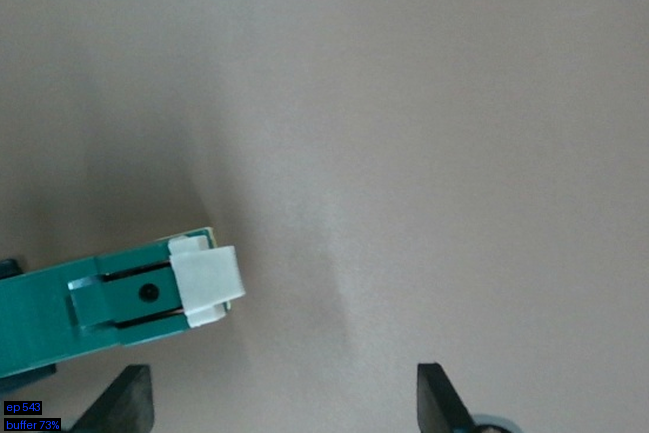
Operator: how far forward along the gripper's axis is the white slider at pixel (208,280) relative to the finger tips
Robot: Around 0.036 m.
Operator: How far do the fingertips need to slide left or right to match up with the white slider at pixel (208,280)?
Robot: 0.035 m left.
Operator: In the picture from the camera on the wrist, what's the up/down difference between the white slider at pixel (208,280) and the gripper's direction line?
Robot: 0.028 m up.
